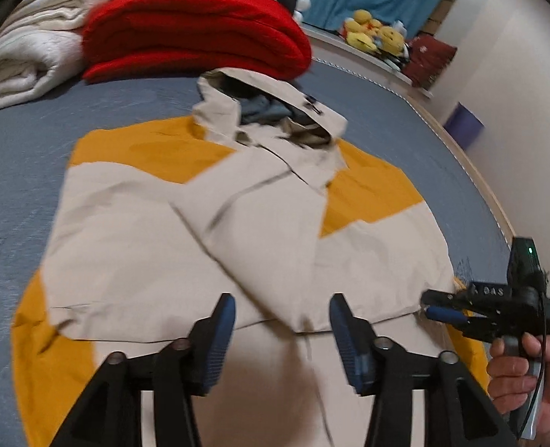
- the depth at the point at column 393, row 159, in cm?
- about 49.8 centimetres
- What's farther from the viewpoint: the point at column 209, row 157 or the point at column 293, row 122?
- the point at column 293, row 122
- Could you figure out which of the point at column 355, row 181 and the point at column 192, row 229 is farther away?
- the point at column 355, row 181
